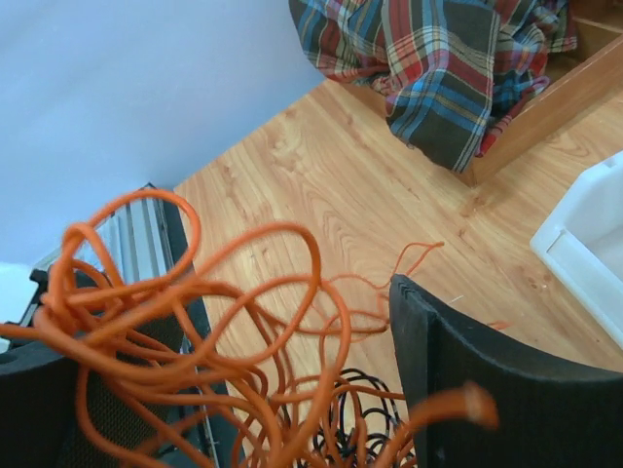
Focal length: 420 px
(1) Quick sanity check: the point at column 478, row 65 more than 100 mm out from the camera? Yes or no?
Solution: yes
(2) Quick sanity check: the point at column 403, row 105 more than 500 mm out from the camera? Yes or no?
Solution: no
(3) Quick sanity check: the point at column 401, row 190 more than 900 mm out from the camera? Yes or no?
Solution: no
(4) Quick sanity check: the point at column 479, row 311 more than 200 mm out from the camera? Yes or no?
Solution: yes
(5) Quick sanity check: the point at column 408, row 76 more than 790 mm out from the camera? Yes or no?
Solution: no
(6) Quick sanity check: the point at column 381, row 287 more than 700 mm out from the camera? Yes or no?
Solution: no
